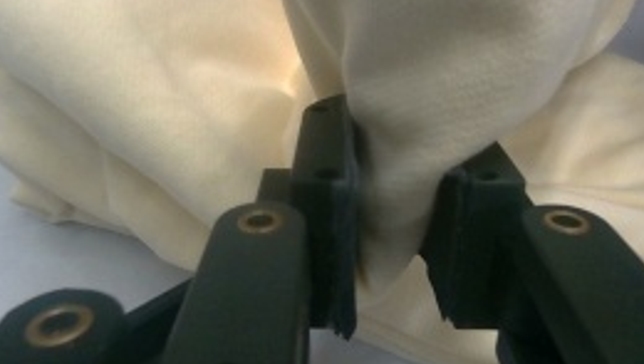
Query: What's the camera's distance to the fabric at column 442, row 48 (cm)? Roughly is fine. Say it as you would aloud.
Result: Eight centimetres.
Query: For the spot at column 1, row 293 and the spot at column 583, row 251, whose distance to the camera is larger?
Result: The spot at column 1, row 293.
Query: Identify the one closer to the camera: the spot at column 85, row 43 or the spot at column 588, row 266.
Result: The spot at column 588, row 266.
Query: How far would I have to move to get from the fabric at column 442, row 48 to the spot at column 1, row 95 in a straight line (cm)? Roughly is fine. Say it as you would aloud.
Result: Nine centimetres.
Query: Work out how far the spot at column 622, row 295 is from the camera's viewpoint. (in cm) Roughly is fine. Say it as you would aloud.
Result: Six centimetres.
Query: Depth to the spot at column 1, row 95, please. (in cm) Roughly is fine. Say it as you would aloud.
Result: Eleven centimetres.
